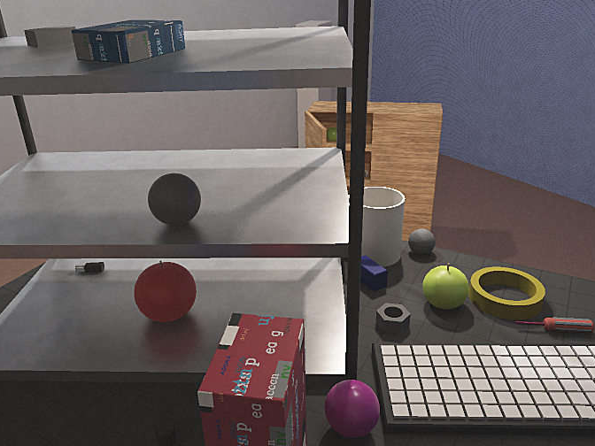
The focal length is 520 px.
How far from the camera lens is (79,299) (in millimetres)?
750

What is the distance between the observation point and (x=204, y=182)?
2.235 feet

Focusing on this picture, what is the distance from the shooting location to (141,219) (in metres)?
0.589

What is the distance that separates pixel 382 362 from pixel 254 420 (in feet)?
0.886

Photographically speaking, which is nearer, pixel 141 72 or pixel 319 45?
pixel 141 72

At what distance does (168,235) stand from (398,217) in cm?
39.5

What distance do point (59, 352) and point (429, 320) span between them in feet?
1.586

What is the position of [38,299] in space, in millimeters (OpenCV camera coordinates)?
(-377, 111, 752)

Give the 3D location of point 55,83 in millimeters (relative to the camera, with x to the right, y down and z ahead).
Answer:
(-217, -125, 463)

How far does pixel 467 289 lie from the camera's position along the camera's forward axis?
719 mm

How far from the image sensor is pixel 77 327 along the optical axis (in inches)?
27.21

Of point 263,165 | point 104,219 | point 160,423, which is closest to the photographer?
point 160,423

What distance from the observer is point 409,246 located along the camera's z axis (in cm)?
87.1

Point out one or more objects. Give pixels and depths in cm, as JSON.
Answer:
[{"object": "ball", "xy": [421, 242], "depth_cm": 85.0}, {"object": "block", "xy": [373, 274], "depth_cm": 77.0}, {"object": "box", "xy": [128, 41], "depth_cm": 49.8}]

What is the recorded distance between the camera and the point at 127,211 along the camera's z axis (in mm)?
607

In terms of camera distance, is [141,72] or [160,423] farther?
[160,423]

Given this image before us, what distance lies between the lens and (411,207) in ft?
7.090

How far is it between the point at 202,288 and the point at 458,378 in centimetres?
37.3
